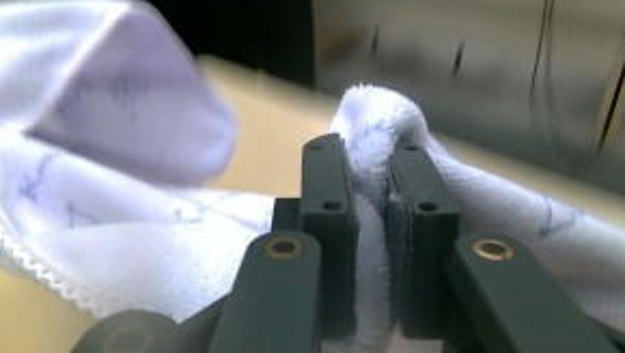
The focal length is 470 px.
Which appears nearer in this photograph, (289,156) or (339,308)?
(339,308)

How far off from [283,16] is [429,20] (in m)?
0.541

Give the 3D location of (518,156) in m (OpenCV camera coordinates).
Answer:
(0.667, -0.067, 1.506)

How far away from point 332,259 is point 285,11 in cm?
134.6

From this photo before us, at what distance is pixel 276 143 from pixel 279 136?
0.52 inches

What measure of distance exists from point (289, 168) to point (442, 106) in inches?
53.84

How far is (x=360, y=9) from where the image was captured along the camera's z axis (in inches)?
66.76

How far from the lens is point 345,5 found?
1730 mm

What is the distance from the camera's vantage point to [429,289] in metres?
0.084

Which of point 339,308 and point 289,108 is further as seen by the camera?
point 289,108

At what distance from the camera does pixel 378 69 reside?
6.746 ft

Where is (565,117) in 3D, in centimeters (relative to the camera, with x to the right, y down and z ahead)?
(88.2, -20.6, 160.4)

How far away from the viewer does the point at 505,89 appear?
1.788m

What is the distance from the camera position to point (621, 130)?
146.8cm

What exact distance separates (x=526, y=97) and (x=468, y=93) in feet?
0.693

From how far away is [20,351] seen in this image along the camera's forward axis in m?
0.406

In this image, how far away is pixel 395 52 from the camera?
7.039 feet

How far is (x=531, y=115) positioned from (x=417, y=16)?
1.771ft

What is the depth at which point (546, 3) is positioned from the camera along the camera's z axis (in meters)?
1.307

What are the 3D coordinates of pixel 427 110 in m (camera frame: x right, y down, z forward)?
(0.441, -0.252, 1.772)
